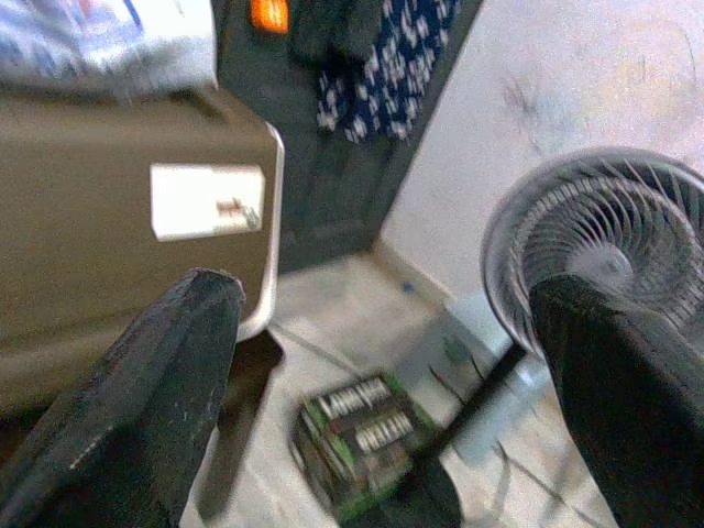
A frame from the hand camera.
- Please determine how far apart the surface at (142, 96) and the surface at (448, 490) are.
- 96.7 cm
- Distance of the surface at (410, 52) relative to the green carton at (358, 435)?
- 88.4 cm
- From the viewpoint of this shot, is the green carton at (358, 435) under 190 cm away? Reply YES or NO.
- YES
- The surface at (349, 499): how much farther than the surface at (142, 96)?
- 44.9 cm
- what is distance of the surface at (631, 469) to the camera
- 6.9 cm
- Depth to the surface at (448, 490), please.
- 99.0 cm
- whats closer to the camera the surface at (410, 52) or the surface at (100, 383)
- The surface at (100, 383)
- Say the depth of the surface at (55, 354).
- 33.2 cm
